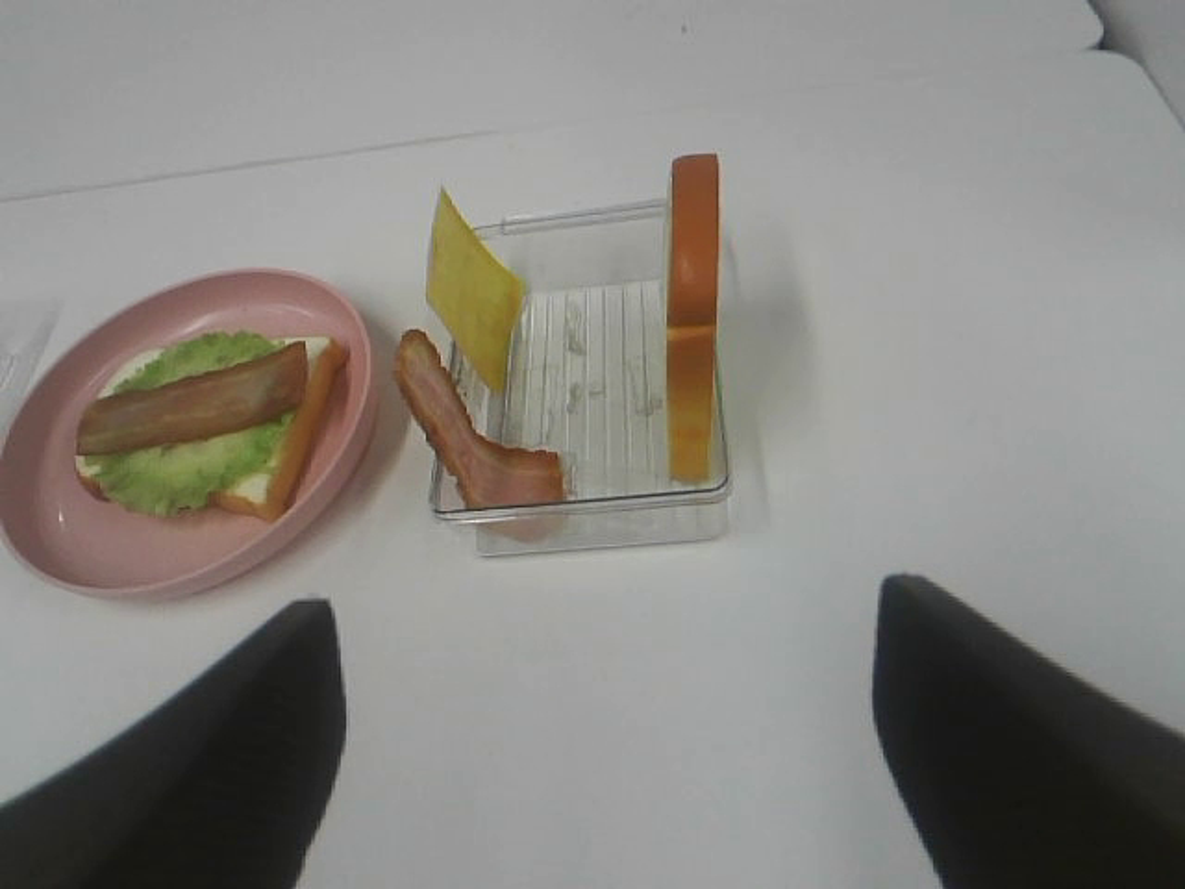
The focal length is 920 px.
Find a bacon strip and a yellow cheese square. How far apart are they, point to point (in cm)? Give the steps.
Bacon strip: pixel (249, 393), depth ≈ 48.8 cm
Yellow cheese square: pixel (474, 295), depth ≈ 49.4 cm
Offset in the image plane ≈ 12.9 cm
Depth offset = 49.4 − 48.8 = 0.6 cm
Total distance = √(offset in the image plane² + depth offset²) = √(12.9² + 0.6²) = 12.9 cm
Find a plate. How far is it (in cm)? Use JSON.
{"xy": [80, 541], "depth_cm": 48.0}
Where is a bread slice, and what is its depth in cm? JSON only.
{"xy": [261, 495], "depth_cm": 45.6}
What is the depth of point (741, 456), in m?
0.451
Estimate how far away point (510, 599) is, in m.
0.426
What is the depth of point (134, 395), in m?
0.502
